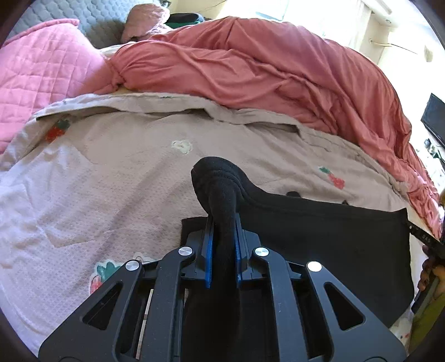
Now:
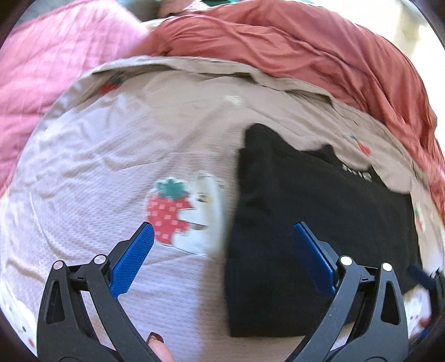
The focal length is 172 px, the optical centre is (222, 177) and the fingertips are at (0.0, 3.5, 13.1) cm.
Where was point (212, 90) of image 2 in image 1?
[159, 135]
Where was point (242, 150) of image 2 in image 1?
[184, 220]
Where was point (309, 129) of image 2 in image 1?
[272, 174]
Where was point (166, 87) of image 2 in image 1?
[107, 134]
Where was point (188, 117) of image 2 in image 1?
[128, 176]
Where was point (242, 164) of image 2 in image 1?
[184, 237]
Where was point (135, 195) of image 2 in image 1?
[78, 280]
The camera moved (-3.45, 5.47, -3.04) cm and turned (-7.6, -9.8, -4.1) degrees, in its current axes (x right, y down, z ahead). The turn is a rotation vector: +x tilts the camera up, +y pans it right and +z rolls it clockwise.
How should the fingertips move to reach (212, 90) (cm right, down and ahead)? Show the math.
In image 1: (159, 135)
Lens distortion: too large to triangulate
Depth by eye ≈ 30.0 cm
Right of the camera ≈ -1.8 cm
Down from the camera ≈ -16.9 cm
Offset = (right, down, depth) - fingertips = (-1.8, -16.9, 30.0) - (0.0, 3.5, 13.1) = (-1.8, -20.4, 16.9) cm
Between the fingers? no
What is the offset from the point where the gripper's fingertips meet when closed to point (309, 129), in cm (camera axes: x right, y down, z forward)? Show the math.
In image 1: (272, 174)
Lens distortion: too large to triangulate
Depth by eye ≈ 28.2 cm
Right of the camera ≈ 16.3 cm
Down from the camera ≈ -8.9 cm
Offset = (right, down, depth) - fingertips = (16.3, -8.9, 28.2) - (0.0, 3.5, 13.1) = (16.3, -12.4, 15.1) cm
Between the fingers? no
